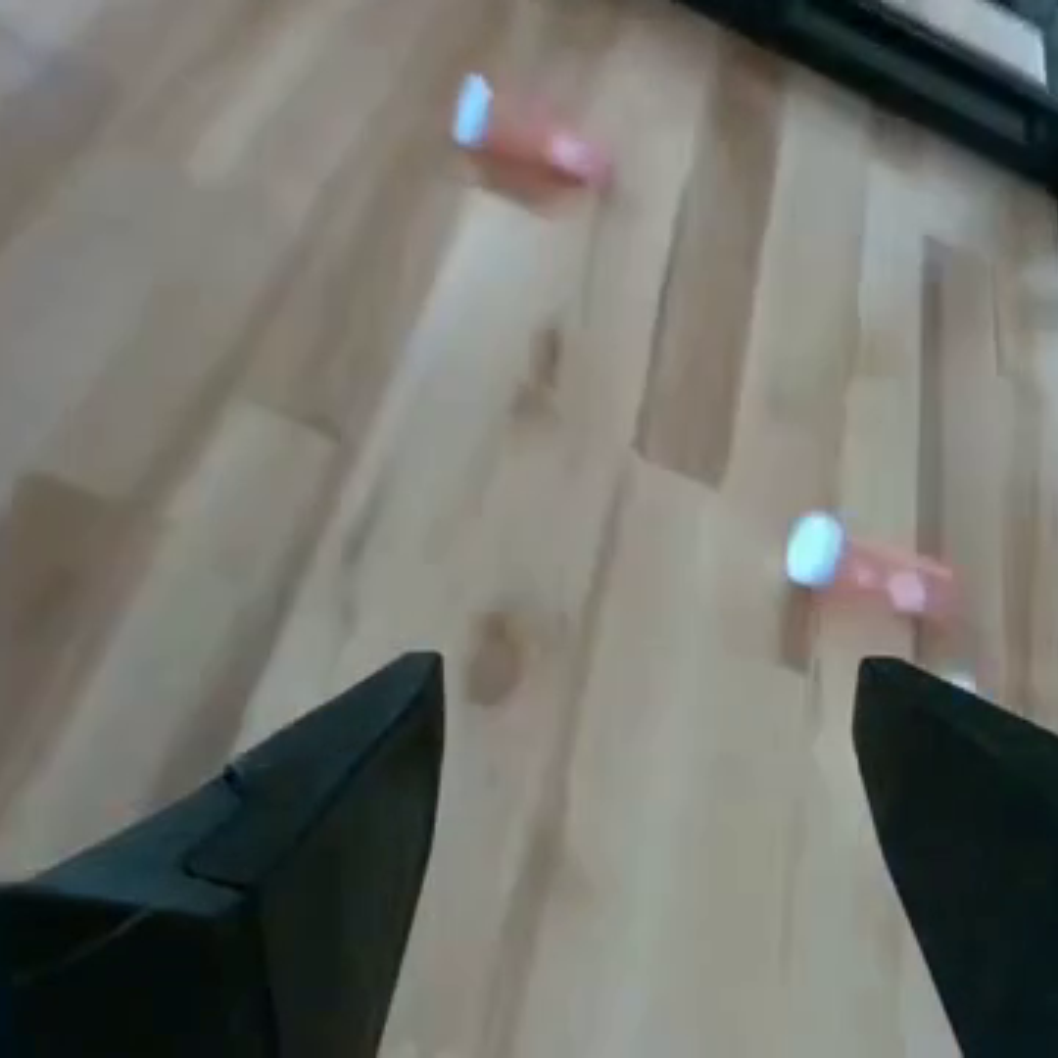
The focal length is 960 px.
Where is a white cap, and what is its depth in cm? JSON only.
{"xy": [815, 548], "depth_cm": 35.8}
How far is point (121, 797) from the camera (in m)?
0.25
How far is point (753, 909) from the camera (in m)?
0.30
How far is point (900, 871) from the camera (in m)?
0.10
